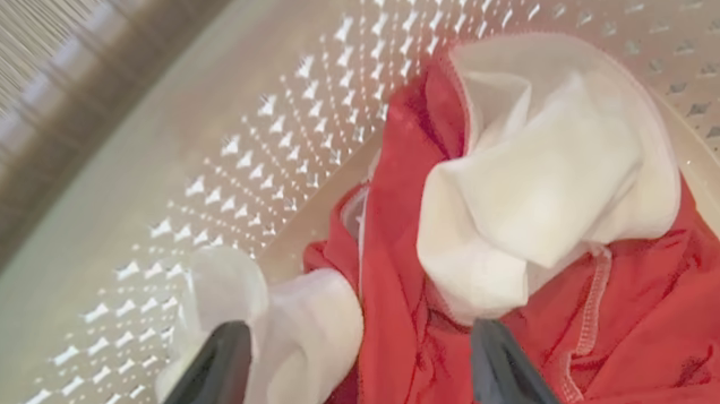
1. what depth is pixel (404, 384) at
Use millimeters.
188
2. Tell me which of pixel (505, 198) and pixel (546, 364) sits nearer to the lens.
pixel (505, 198)
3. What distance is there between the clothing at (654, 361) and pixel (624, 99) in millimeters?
100
